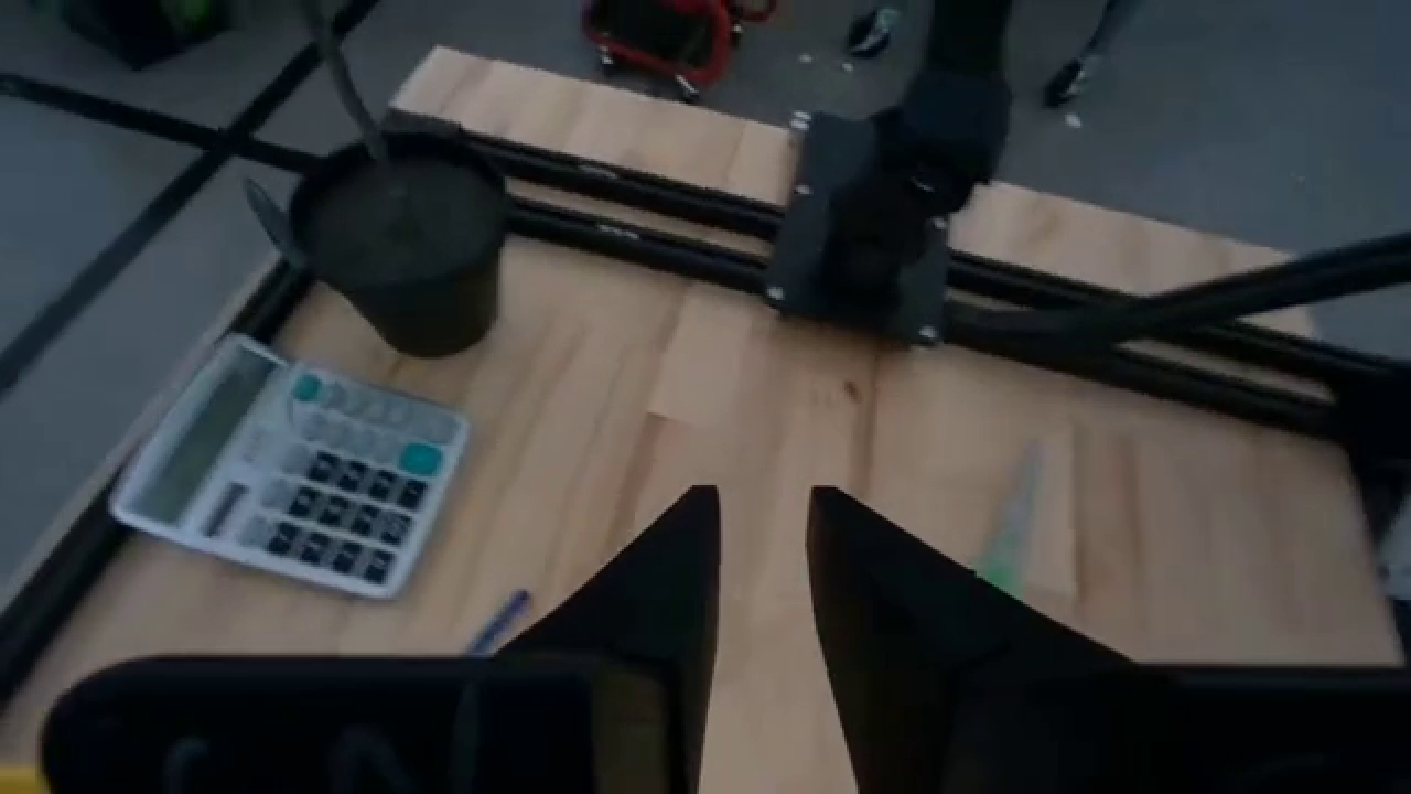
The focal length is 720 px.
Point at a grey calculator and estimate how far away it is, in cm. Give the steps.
Position in the image: (292, 468)
Opposite edges: (162, 423), (435, 518)
Apparent size = √((435 - 162)² + (518 - 423)²) = 289 px
True size ≈ 14.9 cm
Distance from the camera = focal length × true size / apparent size = 720 × 14.9 / 289 = 37.1 cm
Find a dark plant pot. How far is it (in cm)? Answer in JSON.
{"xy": [406, 243], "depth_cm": 39.8}
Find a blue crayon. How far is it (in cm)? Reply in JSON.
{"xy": [497, 623], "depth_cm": 38.2}
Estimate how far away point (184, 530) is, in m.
0.363
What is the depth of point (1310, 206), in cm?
194.9
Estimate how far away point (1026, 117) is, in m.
2.037
